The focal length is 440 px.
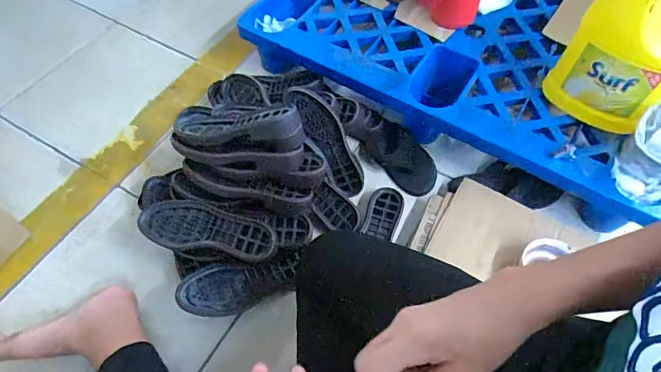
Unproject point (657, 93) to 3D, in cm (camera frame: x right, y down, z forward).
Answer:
(57.5, -16.3, 77.1)

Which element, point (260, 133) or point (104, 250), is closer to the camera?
point (260, 133)

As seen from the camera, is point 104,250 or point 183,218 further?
point 104,250

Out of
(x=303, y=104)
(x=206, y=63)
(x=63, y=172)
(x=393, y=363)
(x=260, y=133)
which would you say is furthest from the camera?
(x=206, y=63)

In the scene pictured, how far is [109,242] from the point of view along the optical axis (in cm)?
89.4

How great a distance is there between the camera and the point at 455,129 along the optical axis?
0.909m

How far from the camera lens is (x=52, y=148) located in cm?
102.0

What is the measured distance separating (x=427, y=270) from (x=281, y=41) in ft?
2.150

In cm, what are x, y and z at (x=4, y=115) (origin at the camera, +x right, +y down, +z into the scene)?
(-79.5, -17.2, 107.0)

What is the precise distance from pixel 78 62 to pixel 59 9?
0.739 feet

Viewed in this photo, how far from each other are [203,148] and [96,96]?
57.0 centimetres

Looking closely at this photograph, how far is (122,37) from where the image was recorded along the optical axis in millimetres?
1209

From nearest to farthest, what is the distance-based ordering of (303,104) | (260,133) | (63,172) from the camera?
(260,133) < (303,104) < (63,172)

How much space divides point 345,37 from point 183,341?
0.749 metres

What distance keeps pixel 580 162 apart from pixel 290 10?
2.572ft

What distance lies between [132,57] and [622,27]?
44.90 inches

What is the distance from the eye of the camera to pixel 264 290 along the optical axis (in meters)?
0.805

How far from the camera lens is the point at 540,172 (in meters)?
0.867

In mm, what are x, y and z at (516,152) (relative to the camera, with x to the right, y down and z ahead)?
(367, -66, 864)

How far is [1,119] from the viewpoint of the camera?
1.073 metres

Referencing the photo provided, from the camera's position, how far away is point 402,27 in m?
1.061

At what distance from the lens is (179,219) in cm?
80.6

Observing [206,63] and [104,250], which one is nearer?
[104,250]
